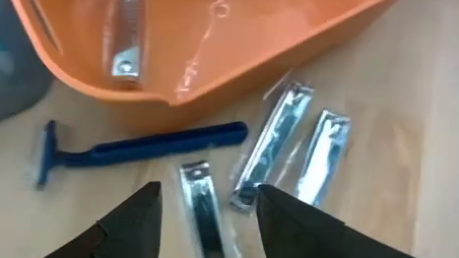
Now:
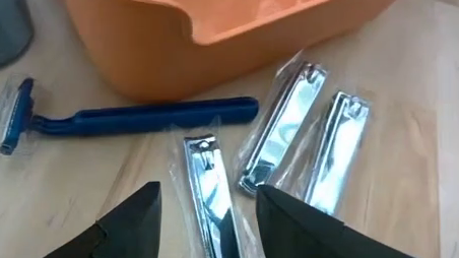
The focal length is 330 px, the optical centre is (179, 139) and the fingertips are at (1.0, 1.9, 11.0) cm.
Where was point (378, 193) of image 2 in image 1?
[357, 203]
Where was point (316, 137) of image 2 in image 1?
[301, 155]
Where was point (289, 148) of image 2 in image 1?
[275, 168]
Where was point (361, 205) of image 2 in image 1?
[339, 216]
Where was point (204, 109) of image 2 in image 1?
[199, 137]
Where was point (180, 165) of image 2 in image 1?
[178, 188]
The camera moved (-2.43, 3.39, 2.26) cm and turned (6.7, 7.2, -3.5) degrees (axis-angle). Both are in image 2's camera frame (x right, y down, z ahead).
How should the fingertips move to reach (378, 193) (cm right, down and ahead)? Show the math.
Match in image 1: (357, 203)
Lens distortion: small
Without the rotation = (357, 203) rotated by (-6.7, -7.2, 3.5) degrees = (306, 249)
Shift in x = 306 - 378 = -72 px
Pixels from centre = 306 - 179 = 127 px
Depth = (focal length × move right - pixels from centre × move ahead) / shift = (330 × (-2.43) - 127 × 2.26) / (-72) = (-801.9 - 287.02) / (-72) = -1088.92 / (-72) = 15.1 cm
Right of the camera = (x - centre x) × depth / focal length = (378 - 179) × 15.1 / 330 = 9.1 cm
Down from the camera = (y - centre y) × depth / focal length = (193 - 139) × 15.1 / 330 = 2.5 cm
From the fingertips = (right, down, depth) - fingertips = (9.1, 2.5, 15.1) - (1.0, 1.9, 11.0) = (8.1, 0.6, 4.1) cm
If I closed now, would that point be between the fingertips? no
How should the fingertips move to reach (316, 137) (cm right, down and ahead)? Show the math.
Match in image 1: (301, 155)
Lens distortion: small
Without the rotation = (301, 155) rotated by (-6.7, -7.2, 3.5) degrees = (255, 199)
Shift in y = 199 - 137 = 62 px
Pixels from centre = 199 - 139 = 60 px
Depth = (focal length × move down - pixels from centre × move ahead) / shift = (330 × 3.39 - 60 × 2.26) / 62 = (1118.7 - 135.6) / 62 = 983.1 / 62 = 15.9 cm
Right of the camera = (x - centre x) × depth / focal length = (316 - 179) × 15.9 / 330 = 6.6 cm
Down from the camera = (y - centre y) × depth / focal length = (137 - 139) × 15.9 / 330 = -0.1 cm
From the fingertips = (right, down, depth) - fingertips = (6.6, -0.1, 15.9) - (1.0, 1.9, 11.0) = (5.6, -2.0, 4.9) cm
If I closed now, would that point be between the fingertips? no
